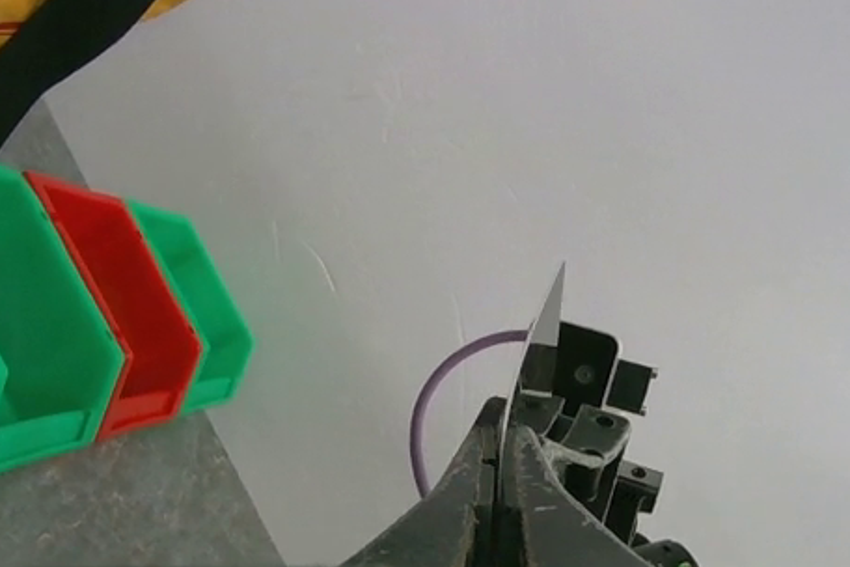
Input: Check the distance from my fingertips to the green bin located at (47, 375). Answer in centimetres.
Output: 44.0cm
